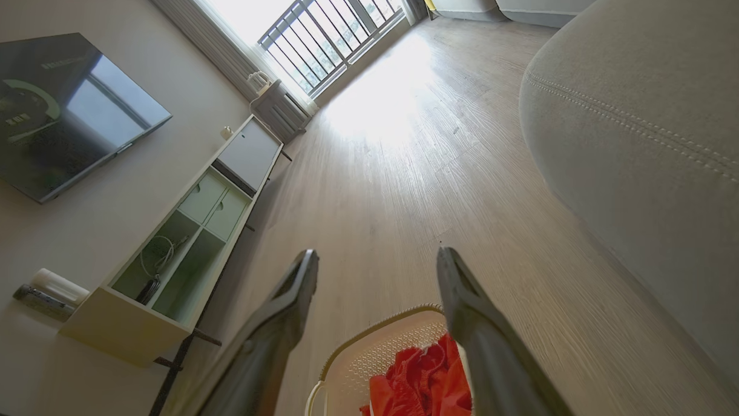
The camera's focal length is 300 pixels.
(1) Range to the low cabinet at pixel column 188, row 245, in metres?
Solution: around 1.40 metres
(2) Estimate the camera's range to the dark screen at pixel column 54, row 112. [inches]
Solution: around 60 inches
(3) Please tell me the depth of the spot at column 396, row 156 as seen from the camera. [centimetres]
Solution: around 134 centimetres
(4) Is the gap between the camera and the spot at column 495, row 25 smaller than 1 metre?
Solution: no
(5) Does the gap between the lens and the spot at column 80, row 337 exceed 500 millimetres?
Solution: yes
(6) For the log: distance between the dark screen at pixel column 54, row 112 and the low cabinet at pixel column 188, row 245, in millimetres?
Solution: around 1072 millimetres
